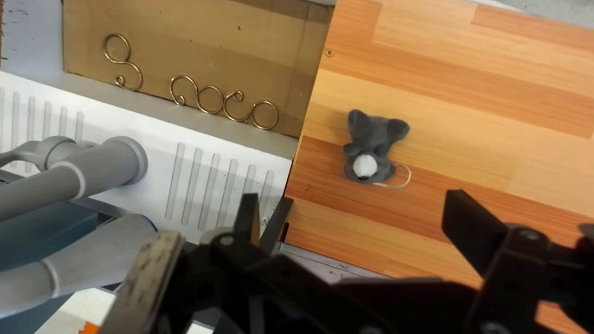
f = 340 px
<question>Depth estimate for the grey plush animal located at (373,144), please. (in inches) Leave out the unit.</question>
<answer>11.2</answer>
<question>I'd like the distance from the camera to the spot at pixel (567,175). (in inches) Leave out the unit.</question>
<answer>10.9</answer>
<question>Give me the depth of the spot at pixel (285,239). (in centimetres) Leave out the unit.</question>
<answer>33.6</answer>
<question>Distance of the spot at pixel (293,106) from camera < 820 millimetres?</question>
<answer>Yes</answer>
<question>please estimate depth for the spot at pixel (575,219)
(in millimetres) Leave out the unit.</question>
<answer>284</answer>
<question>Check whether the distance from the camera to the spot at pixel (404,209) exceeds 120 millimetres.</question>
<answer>Yes</answer>
